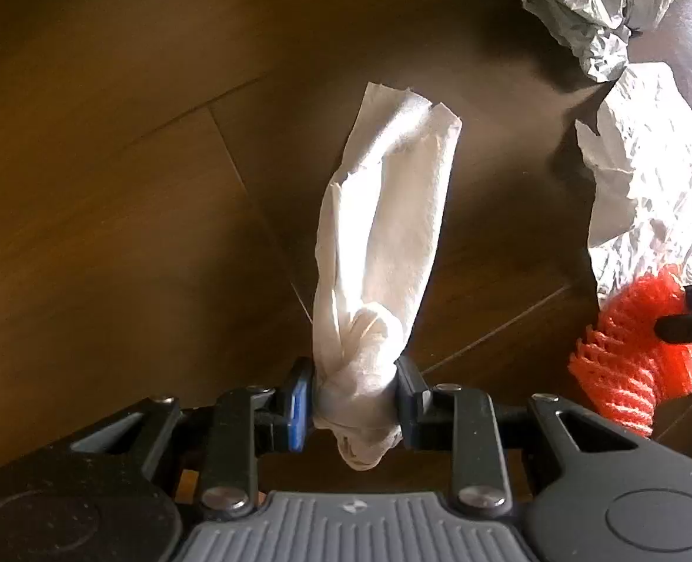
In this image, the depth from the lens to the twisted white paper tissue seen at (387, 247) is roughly 5.8 inches.
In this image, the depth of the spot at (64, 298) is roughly 7.3 inches.
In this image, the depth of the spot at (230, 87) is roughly 7.3 inches.
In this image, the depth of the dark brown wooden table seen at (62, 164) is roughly 7.0 inches.
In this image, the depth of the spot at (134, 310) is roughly 7.4 inches.
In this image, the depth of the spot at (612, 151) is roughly 7.5 inches.
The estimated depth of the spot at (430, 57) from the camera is 7.6 inches.
